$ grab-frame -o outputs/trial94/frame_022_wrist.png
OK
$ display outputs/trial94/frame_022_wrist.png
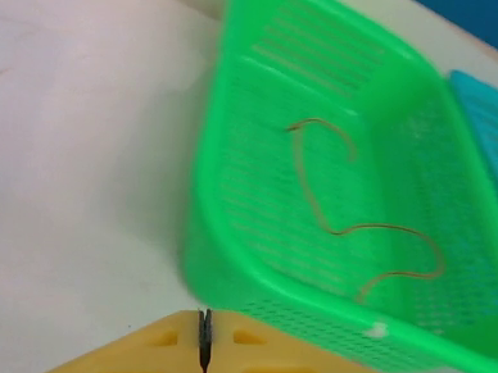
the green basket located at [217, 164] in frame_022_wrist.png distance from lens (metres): 0.287
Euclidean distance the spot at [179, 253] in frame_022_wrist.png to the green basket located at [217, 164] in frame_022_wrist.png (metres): 0.096
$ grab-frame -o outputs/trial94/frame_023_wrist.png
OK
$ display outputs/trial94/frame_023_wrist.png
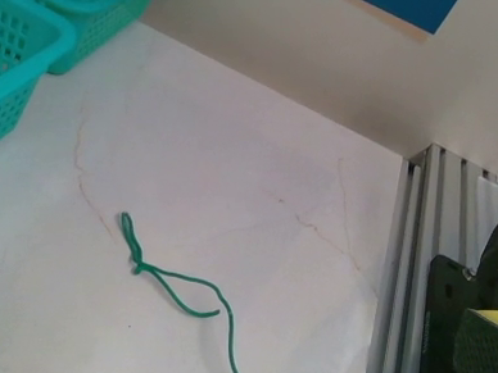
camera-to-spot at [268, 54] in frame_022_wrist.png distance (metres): 0.545
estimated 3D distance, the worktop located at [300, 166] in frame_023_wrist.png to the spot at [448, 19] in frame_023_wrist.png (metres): 0.248
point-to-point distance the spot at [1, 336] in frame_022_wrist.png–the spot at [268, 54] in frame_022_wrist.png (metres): 0.391
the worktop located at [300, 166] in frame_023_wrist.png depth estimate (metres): 0.545
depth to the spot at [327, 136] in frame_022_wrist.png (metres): 0.539
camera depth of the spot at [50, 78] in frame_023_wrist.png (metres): 0.493
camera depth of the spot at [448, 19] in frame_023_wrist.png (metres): 0.591
